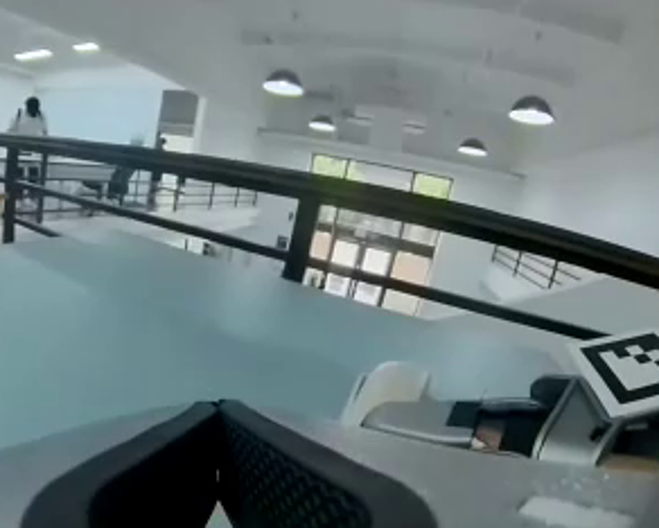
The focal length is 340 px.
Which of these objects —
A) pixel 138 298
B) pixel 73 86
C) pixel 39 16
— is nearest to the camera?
pixel 138 298

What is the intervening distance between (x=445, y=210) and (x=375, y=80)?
4552mm

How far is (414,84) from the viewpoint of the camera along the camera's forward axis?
4.554m

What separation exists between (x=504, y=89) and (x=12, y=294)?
5258 millimetres

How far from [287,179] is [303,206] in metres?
0.080

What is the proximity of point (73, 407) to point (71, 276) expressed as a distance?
37.8 centimetres

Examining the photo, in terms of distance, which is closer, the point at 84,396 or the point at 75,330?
the point at 84,396

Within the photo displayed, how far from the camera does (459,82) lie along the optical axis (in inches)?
170.50

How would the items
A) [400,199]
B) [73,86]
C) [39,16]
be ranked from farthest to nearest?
[73,86]
[39,16]
[400,199]

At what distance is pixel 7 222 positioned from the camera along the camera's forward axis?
1000 millimetres

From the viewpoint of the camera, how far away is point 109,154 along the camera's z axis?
90.8 centimetres

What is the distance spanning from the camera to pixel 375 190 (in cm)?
84.6

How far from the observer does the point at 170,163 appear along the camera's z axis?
87.8 cm

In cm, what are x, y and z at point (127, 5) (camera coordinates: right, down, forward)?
(-177.6, -252.7, 233.5)

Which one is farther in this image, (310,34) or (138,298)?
(310,34)

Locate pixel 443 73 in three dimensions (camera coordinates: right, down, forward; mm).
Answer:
(1608, -2416, 4218)

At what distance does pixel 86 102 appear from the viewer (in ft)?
11.151

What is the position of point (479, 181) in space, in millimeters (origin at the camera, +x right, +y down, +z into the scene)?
(2361, -1217, 5328)

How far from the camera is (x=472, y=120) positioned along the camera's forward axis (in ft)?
15.879

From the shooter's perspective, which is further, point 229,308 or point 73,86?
point 73,86

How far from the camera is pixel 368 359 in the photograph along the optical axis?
0.553 meters

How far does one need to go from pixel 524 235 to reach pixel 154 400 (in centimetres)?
82.9

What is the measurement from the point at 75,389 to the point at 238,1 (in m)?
4.373
